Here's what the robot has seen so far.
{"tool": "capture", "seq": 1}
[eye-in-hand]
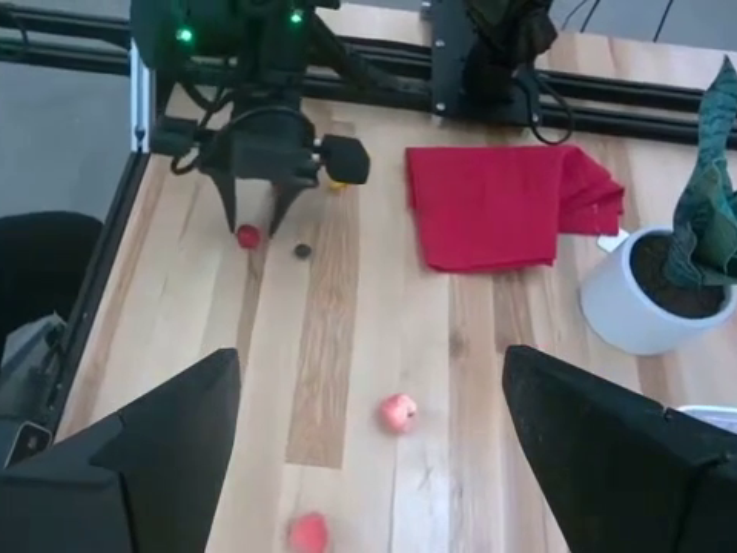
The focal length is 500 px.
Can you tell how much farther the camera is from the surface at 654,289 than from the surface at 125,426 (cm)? 37.8
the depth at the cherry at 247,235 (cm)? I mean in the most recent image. 47.0
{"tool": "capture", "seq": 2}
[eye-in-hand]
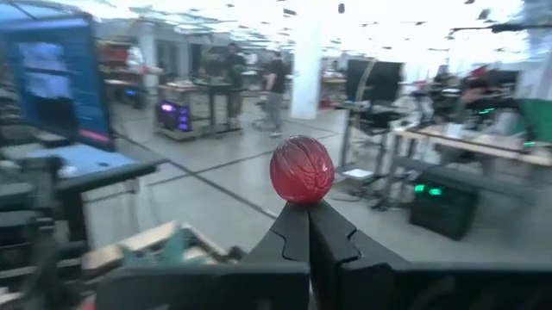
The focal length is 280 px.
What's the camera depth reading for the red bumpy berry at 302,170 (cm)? 9.6
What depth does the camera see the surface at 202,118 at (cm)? 576.3
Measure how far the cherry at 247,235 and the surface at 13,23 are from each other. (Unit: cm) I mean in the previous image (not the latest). 41.0
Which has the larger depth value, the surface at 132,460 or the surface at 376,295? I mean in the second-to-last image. surface at 376,295
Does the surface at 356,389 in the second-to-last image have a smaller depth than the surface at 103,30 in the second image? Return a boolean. true
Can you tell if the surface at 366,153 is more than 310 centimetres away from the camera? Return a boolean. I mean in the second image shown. true
